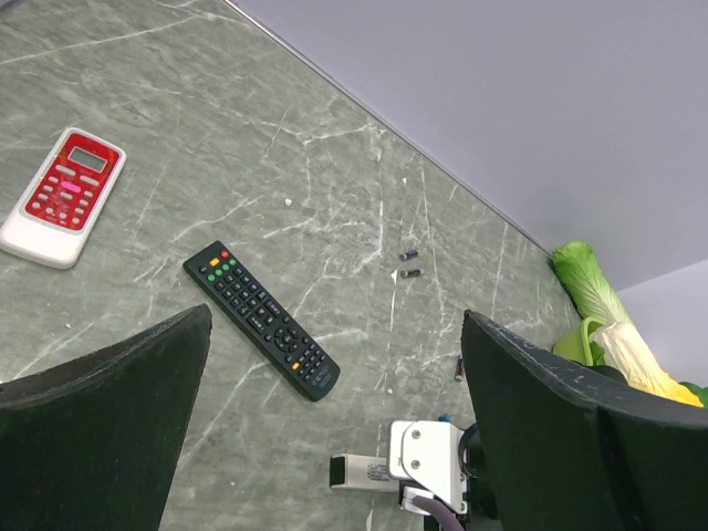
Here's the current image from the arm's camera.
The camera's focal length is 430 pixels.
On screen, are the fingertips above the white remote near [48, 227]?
No
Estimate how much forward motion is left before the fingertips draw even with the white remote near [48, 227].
6.2 inches
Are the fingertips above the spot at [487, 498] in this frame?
Yes
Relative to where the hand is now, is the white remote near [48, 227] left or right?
Left
